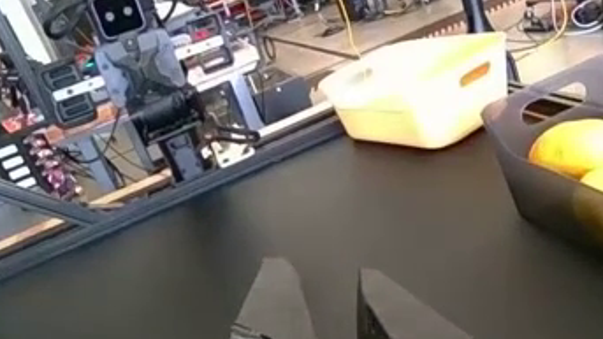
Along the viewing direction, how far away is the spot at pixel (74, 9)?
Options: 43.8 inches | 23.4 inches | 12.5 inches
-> 23.4 inches
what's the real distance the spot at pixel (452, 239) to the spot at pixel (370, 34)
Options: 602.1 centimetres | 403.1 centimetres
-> 403.1 centimetres
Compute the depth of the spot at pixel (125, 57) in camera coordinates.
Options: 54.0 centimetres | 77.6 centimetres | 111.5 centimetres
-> 54.0 centimetres
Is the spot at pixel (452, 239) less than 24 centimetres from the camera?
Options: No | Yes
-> No
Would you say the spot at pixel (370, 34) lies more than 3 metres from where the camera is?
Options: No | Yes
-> Yes
